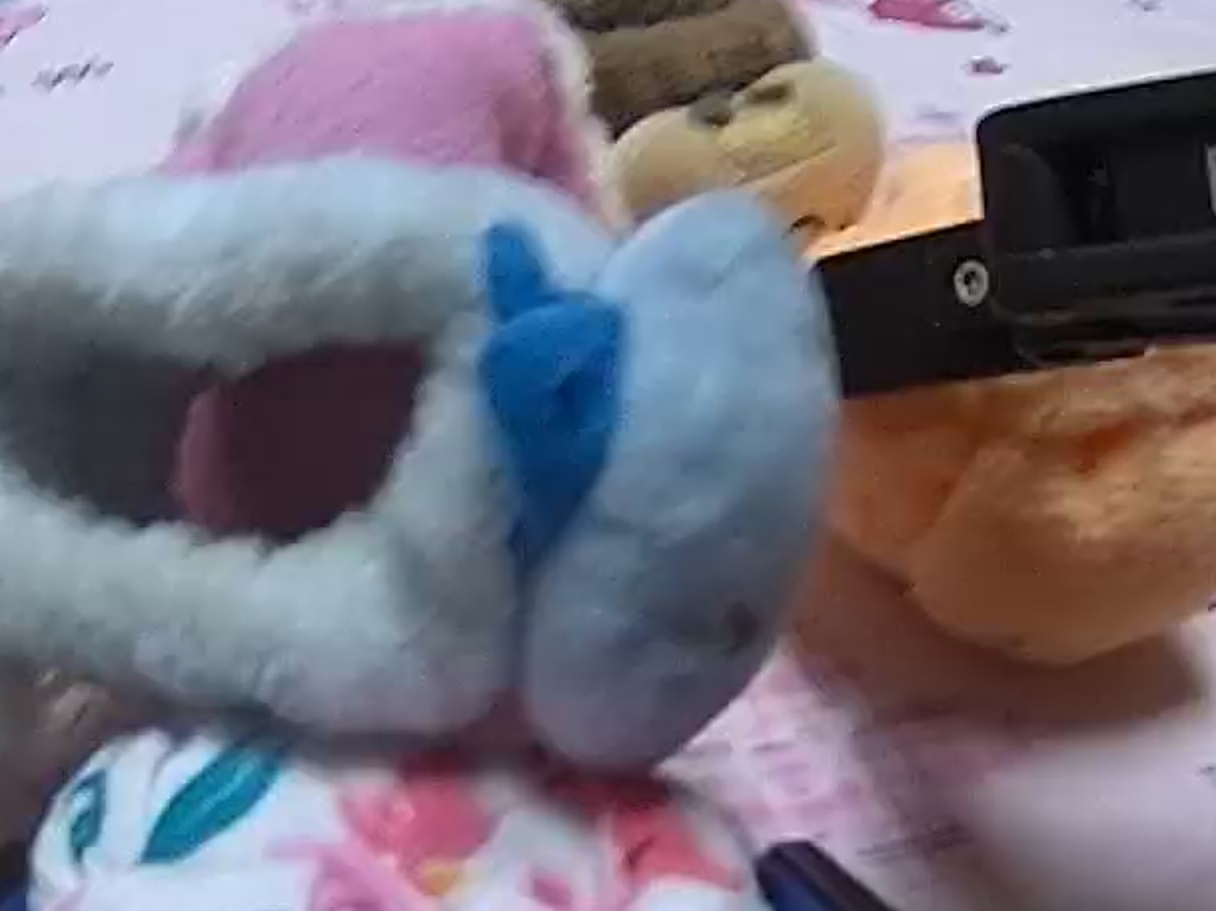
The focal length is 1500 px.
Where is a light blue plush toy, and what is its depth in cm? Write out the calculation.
Pixel: (576, 558)
Edge pixels: (317, 735), (379, 161)
Span in the image = sqrt((379 - 317)^2 + (735 - 161)^2) = 577 px
True span ≈ 4.7 cm
Distance from the camera = focal length * true span / span in the image = 1500 * 4.7 / 577 = 12.2 cm
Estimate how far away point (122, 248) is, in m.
0.12
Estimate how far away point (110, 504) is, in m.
0.14
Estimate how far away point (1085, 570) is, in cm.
16.0
